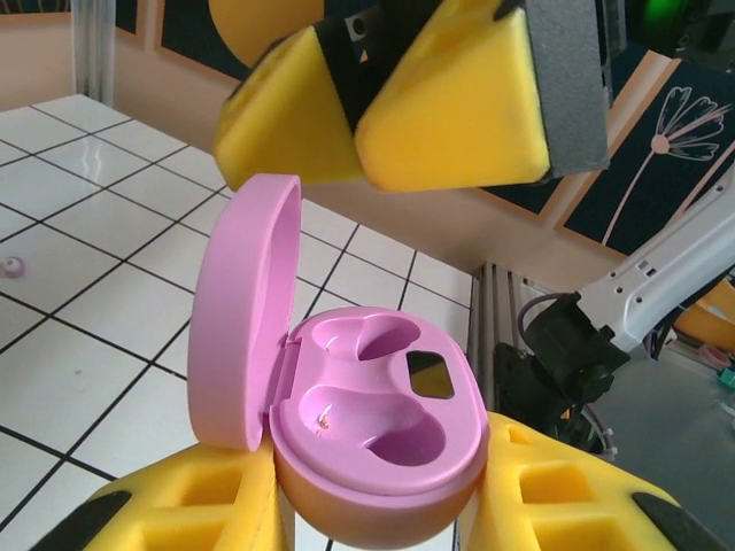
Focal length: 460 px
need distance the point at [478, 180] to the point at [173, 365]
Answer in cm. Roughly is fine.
38 centimetres
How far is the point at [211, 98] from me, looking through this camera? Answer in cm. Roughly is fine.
74 centimetres
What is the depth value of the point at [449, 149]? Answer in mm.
93 millimetres
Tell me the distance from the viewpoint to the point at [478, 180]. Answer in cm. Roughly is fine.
10 centimetres
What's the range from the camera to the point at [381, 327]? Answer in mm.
112 millimetres
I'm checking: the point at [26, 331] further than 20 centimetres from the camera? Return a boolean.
true
